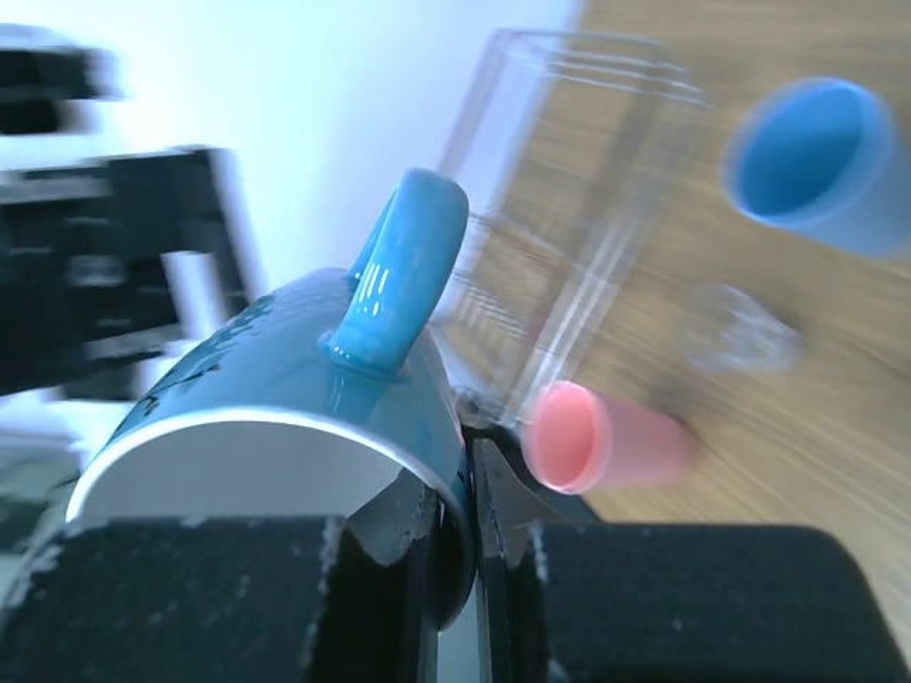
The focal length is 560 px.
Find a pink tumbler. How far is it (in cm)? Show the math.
Pixel: (571, 451)
Opposite edges: (527, 424), (681, 475)
Size in pixels = √((681 − 527)² + (475 − 424)²) = 162 px
Real size ≈ 14.4 cm
Depth = focal length × real size ÷ size in pixels = 560 × 14.4 ÷ 162 = 49.8 cm
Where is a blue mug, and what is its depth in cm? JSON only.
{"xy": [817, 167], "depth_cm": 37.8}
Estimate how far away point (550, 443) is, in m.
0.49
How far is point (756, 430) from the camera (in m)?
0.45
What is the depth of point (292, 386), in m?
0.10
